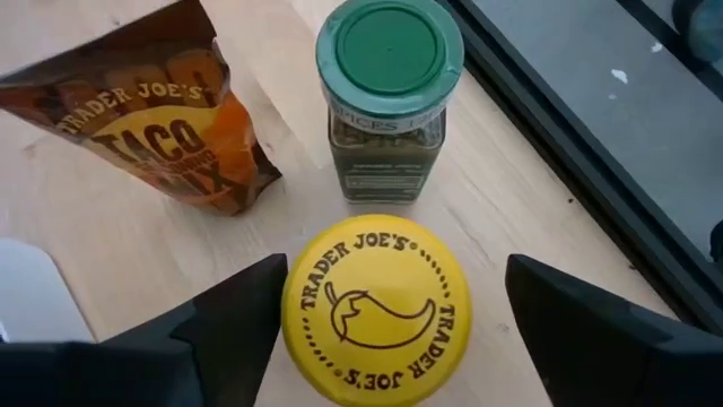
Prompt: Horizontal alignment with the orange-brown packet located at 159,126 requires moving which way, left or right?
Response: Pretty sure it's left.

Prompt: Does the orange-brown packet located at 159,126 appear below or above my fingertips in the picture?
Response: The orange-brown packet located at 159,126 appears above the fingertips in the picture.

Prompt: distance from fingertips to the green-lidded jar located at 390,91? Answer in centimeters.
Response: About 5.2 cm from the green-lidded jar located at 390,91.

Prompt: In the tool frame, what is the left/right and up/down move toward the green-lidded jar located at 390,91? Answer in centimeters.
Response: The in-plane displacement from the gripper axis to the green-lidded jar located at 390,91 amounts to 0.3 cm left and 5.0 cm up.

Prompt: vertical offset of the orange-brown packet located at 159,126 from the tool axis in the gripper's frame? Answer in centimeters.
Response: The up/down offset of the orange-brown packet located at 159,126 from the tool axis, in the end effector's frame, is 3.8 cm up.

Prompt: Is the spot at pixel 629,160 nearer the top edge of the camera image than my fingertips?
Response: Yes.

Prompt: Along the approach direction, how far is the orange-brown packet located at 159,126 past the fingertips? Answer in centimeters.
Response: Roughly 3.1 cm ahead of the tips.

